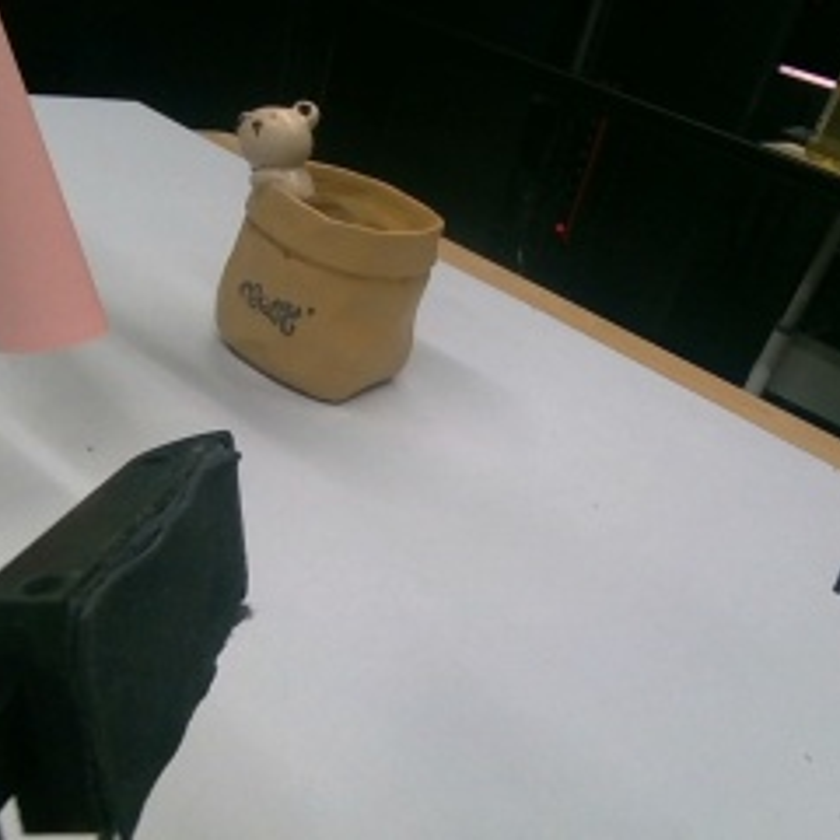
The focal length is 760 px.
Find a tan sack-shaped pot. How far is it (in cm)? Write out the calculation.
Position in the image: (334, 253)
Edges: (234, 251), (414, 311)
Size in the image = sqrt((414 - 234)**2 + (311 - 251)**2) = 190 px
Real size ~ 7.5 cm
Depth = focal length * real size / size in the image = 760 * 7.5 / 190 = 30.0 cm
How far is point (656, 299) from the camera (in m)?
1.77
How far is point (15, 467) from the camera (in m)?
0.23
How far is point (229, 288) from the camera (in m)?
0.31
